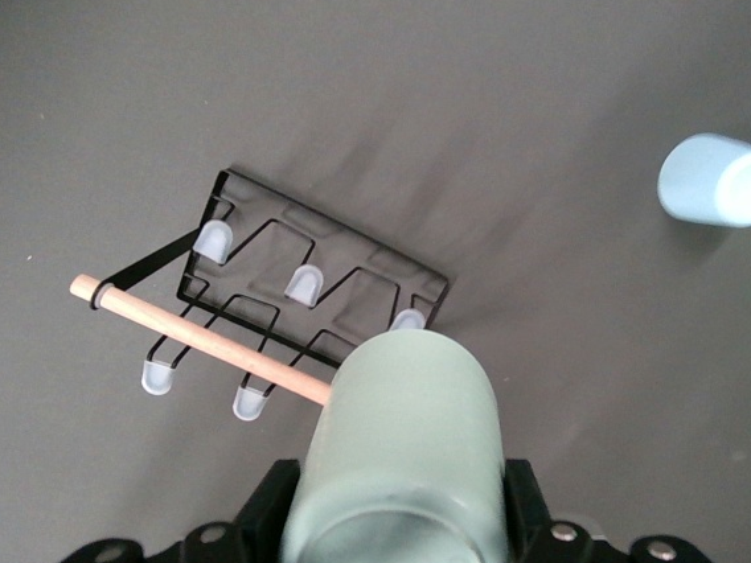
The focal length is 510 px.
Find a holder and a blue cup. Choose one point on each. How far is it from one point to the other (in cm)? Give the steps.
Holder: at (316, 288), depth ≈ 32.9 cm
Blue cup: at (723, 181), depth ≈ 38.8 cm
Gap in the image plane ≈ 31.0 cm
Depth gap = 38.8 - 32.9 = 5.9 cm
Distance = √(gap in the image plane² + depth gap²) = √(31.0² + 5.9²) = 31.6 cm
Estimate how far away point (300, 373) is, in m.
0.324
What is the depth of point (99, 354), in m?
0.499
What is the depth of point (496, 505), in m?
0.130
